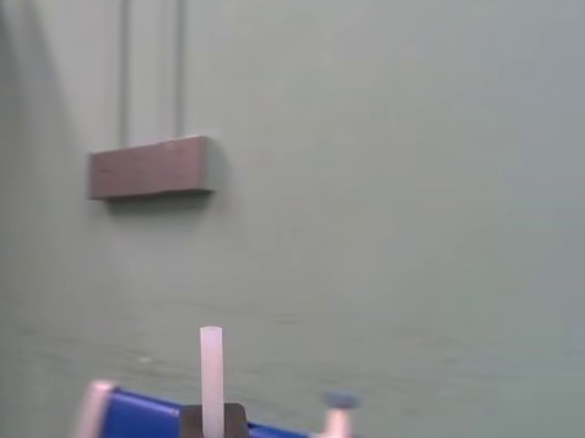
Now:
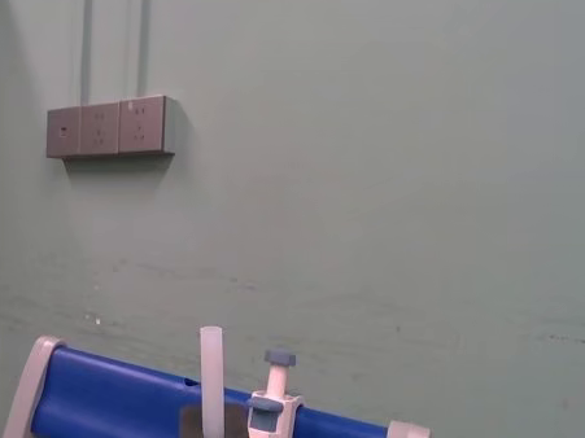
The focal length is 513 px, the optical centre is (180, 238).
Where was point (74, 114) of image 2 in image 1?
[116, 156]
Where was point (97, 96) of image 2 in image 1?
[137, 139]
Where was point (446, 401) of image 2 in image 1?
[512, 437]
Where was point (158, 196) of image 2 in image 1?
[200, 233]
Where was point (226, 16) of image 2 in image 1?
[260, 56]
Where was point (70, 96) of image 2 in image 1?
[111, 140]
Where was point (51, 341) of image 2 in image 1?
[104, 384]
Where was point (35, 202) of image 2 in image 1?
[79, 243]
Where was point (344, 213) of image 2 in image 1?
[389, 244]
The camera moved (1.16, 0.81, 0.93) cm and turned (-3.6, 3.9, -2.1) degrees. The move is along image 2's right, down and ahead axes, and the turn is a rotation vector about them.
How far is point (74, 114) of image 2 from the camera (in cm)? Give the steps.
Match in image 1: (116, 156)
Lens distortion: small
With the camera's turn undone = (116, 156) rotated by (3.6, -3.9, 2.1) degrees = (83, 118)
Shift in x = 83 - 74 = 9 px, too small to triangulate
Estimated depth ≈ 88.6 cm
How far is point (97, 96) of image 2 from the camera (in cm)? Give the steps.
Match in image 1: (137, 139)
Lens distortion: small
With the camera's turn undone = (137, 139) rotated by (3.6, -3.9, 2.1) degrees = (105, 102)
Shift in x = 105 - 97 = 8 px, too small to triangulate
Estimated depth ≈ 90.8 cm
